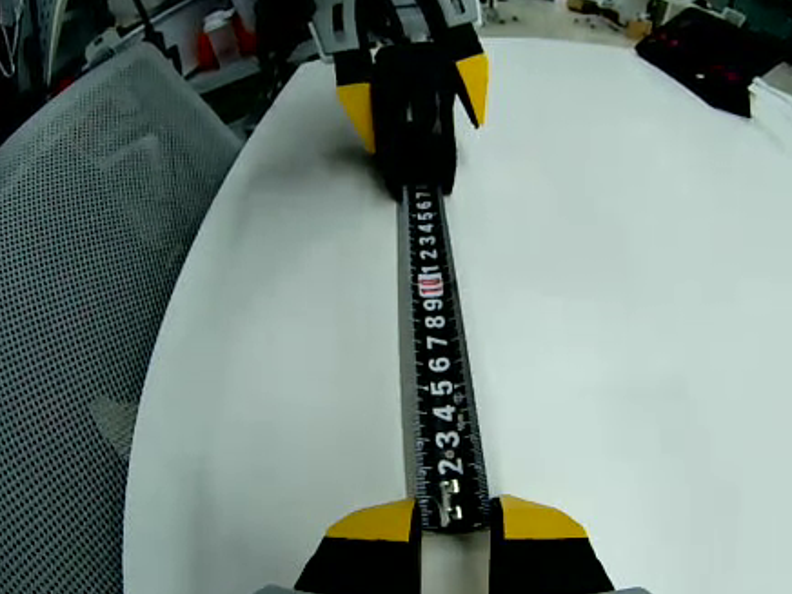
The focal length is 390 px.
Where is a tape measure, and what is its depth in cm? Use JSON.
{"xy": [449, 475], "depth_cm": 12.0}
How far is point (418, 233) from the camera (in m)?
0.20
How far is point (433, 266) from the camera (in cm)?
18.2
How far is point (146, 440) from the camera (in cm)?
13.4
